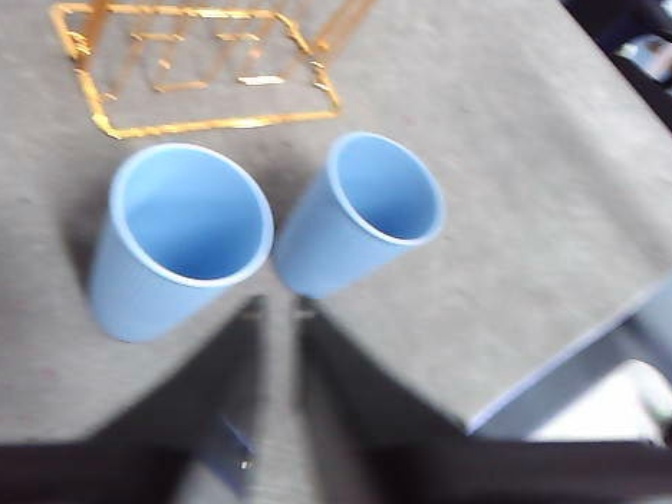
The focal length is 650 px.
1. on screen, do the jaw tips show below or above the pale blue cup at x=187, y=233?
below
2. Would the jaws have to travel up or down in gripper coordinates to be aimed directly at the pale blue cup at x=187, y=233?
down
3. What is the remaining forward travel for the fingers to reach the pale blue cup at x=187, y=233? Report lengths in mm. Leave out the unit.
241
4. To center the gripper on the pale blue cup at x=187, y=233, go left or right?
left
